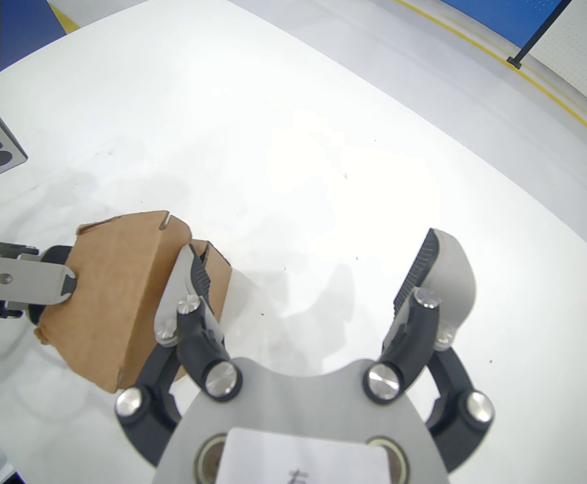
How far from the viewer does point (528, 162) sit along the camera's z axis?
1.341m

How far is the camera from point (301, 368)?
191mm

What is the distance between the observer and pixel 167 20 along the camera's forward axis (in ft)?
1.171

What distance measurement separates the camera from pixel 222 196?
243 millimetres

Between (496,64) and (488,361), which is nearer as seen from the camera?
(488,361)

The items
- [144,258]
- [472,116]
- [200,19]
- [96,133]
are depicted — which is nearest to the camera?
[144,258]

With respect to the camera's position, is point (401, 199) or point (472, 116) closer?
point (401, 199)

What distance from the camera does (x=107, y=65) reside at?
0.968 ft

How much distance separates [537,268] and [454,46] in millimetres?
2467

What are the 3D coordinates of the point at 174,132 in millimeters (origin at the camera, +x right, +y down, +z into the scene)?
(-161, -125, 267)

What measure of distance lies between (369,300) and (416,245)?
3.52 inches

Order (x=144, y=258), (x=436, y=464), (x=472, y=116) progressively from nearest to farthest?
(x=436, y=464) → (x=144, y=258) → (x=472, y=116)

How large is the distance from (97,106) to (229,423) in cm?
39.5

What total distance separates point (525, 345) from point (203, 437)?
0.333m

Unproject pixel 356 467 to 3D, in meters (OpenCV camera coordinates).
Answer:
(0.011, 0.049, 0.042)

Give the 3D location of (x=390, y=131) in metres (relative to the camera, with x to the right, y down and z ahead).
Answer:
(0.131, -0.148, 0.324)

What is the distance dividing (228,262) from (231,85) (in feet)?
0.876

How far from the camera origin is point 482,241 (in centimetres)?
27.3

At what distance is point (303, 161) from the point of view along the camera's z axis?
278 mm

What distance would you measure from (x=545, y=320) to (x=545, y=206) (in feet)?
4.963

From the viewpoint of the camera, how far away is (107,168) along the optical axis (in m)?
0.234

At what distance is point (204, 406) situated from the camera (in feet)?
0.173

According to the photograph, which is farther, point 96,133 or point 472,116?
point 472,116
